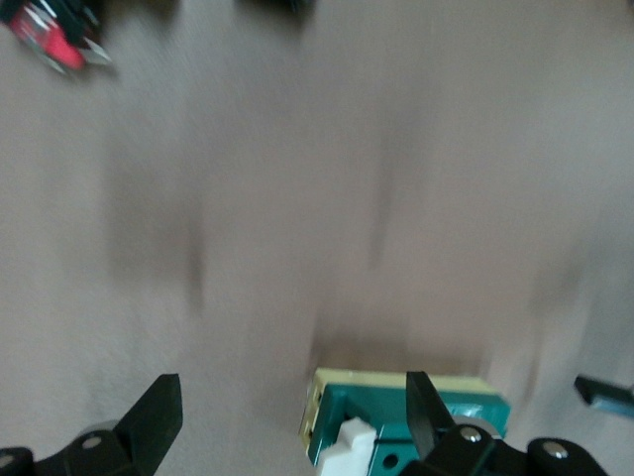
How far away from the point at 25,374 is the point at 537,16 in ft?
1.04

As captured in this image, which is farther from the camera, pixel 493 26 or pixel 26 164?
pixel 493 26

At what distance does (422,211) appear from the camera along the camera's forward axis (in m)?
0.21

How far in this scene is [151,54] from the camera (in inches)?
6.25

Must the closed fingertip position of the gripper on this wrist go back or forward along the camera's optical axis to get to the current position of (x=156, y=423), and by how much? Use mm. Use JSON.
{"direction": "back", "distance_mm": 38}

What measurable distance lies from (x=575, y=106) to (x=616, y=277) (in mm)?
132

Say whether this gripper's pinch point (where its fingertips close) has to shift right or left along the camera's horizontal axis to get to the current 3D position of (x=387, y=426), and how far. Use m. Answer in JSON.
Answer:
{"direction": "right", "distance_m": 0.043}

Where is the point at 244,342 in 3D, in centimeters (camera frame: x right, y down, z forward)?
(-3.9, 5.3, 19.7)

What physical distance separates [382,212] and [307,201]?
0.141 feet

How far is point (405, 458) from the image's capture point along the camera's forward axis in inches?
7.28

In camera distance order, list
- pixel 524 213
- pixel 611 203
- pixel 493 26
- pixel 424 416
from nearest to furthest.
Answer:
pixel 424 416 < pixel 493 26 < pixel 524 213 < pixel 611 203

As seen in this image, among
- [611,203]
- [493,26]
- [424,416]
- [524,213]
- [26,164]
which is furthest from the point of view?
[611,203]

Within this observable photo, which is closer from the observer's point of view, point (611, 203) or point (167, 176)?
point (167, 176)

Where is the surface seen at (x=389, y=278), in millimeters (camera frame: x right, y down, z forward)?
(40, 22, 217)

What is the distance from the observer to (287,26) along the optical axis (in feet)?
0.57

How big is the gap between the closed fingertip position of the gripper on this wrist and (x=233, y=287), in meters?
0.06

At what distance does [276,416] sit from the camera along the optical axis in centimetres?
21.1

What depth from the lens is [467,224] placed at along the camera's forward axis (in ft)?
0.74

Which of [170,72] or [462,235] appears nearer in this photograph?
[170,72]

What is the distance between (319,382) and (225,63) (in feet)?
0.54

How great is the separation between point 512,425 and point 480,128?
0.690ft

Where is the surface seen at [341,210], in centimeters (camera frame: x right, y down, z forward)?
(1.1, -1.5, 20.0)

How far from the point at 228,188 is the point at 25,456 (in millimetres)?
119

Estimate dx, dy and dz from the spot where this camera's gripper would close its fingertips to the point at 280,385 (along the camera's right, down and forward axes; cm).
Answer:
(-1.0, 2.0, 4.5)

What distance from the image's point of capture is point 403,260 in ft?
0.71

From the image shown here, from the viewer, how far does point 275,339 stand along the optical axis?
20.3 centimetres

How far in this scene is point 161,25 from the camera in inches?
6.19
